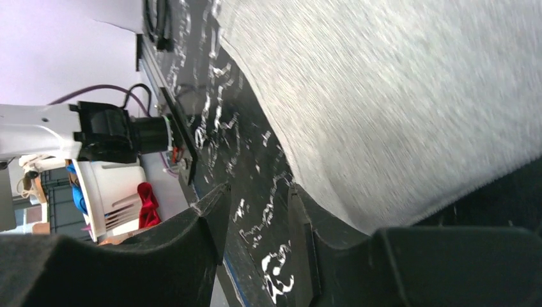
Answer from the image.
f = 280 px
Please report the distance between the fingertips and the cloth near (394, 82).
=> 88 mm
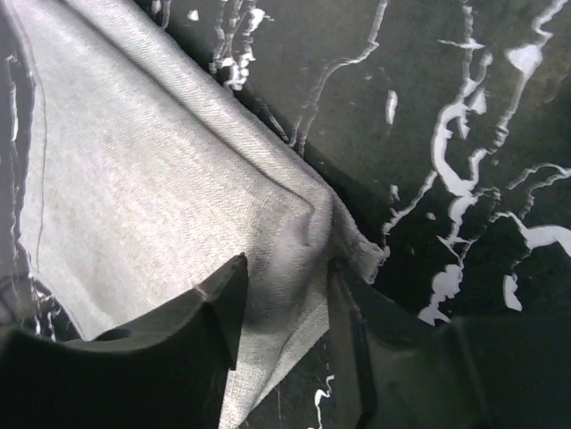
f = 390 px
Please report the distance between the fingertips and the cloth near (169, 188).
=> 79 mm
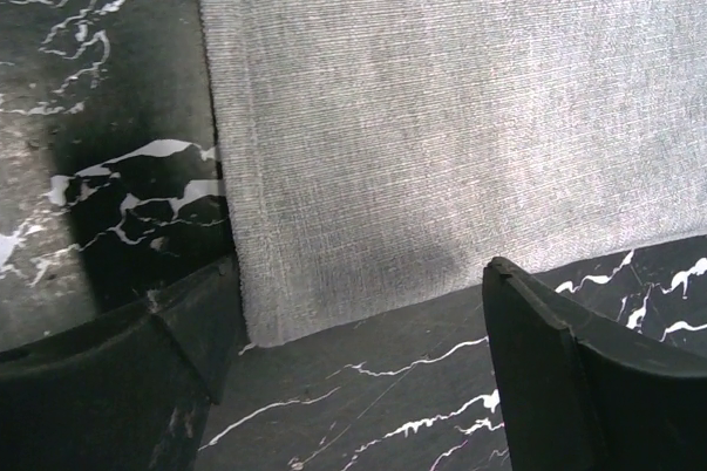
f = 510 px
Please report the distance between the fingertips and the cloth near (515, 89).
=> 82 mm
